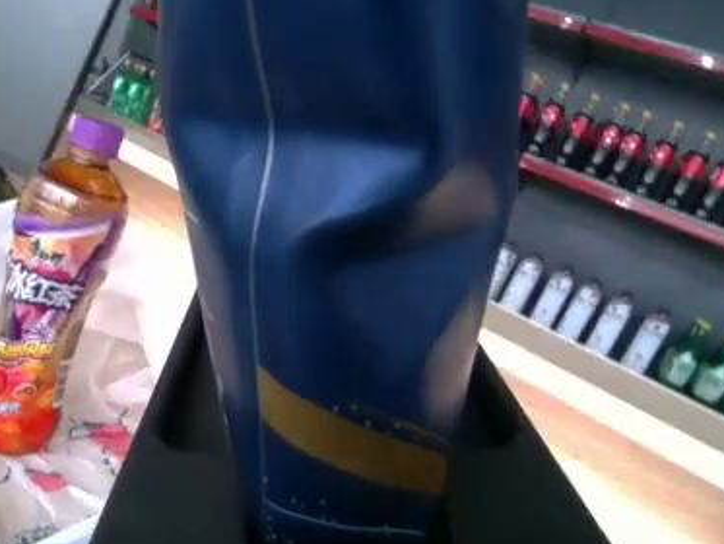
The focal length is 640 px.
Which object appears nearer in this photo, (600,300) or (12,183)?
(12,183)

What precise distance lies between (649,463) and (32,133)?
0.621 metres

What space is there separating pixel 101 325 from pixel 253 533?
0.432m

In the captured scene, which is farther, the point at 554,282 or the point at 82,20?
the point at 554,282

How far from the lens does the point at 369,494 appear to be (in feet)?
0.215

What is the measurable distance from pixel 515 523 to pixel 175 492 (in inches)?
1.48

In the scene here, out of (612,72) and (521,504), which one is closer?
(521,504)

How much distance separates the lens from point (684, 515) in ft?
1.634

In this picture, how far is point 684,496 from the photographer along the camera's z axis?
49.7 centimetres

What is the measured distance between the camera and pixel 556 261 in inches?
70.02

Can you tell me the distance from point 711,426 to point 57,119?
609mm

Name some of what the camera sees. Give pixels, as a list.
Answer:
- pouch (350, 164)

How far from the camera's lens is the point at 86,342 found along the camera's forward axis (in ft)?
1.511

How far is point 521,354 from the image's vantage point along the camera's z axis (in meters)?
0.449

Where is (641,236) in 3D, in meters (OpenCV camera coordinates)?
(0.681, -0.087, 1.689)

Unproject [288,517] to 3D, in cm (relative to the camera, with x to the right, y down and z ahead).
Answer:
(-0.8, 2.6, 6.6)

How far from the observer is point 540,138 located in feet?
5.320

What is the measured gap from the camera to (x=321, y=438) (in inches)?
2.42
